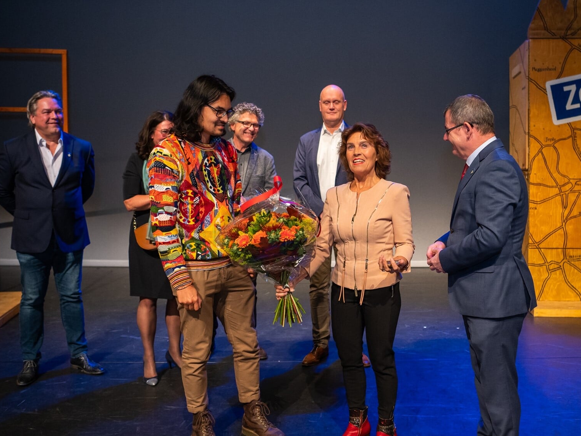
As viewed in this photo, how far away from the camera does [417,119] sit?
687 cm

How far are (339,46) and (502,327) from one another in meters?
5.32

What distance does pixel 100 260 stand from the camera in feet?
23.6

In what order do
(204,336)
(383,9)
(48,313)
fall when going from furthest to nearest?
(383,9) > (48,313) > (204,336)

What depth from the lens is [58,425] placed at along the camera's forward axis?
2911 mm

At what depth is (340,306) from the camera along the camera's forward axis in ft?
8.55

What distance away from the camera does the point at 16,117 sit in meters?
7.07

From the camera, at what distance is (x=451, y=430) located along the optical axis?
275 cm

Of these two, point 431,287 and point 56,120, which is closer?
point 56,120

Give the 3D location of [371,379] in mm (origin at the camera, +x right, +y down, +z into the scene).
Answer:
(493, 983, 3445)

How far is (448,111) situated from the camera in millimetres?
2241

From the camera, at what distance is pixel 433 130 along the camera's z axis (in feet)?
22.5

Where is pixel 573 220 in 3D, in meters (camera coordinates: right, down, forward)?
(2.42, 0.02, 4.79)

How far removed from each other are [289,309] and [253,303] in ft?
0.74

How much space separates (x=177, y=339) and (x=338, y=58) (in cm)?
443

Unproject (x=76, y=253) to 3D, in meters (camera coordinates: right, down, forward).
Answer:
(-1.35, 0.22, 3.64)

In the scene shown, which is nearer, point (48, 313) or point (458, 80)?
point (48, 313)

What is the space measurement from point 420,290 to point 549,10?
9.20 ft

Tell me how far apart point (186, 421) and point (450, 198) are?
487 centimetres

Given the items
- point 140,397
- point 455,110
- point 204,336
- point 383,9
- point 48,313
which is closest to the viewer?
point 455,110

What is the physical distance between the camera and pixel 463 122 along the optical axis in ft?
7.09

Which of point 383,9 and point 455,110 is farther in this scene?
point 383,9

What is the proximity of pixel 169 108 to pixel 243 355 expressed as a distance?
493 cm
